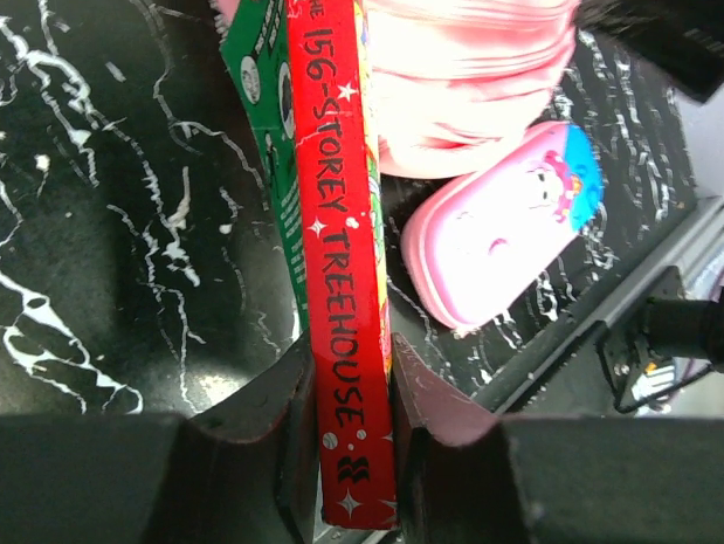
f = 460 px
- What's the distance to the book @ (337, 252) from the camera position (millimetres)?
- 110 mm.
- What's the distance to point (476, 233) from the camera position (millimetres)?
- 313 mm.
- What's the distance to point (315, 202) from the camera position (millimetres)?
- 111 mm.
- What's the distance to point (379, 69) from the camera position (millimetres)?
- 247 mm.
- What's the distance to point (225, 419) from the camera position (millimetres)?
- 73 mm.
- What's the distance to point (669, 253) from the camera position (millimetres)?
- 571 mm.
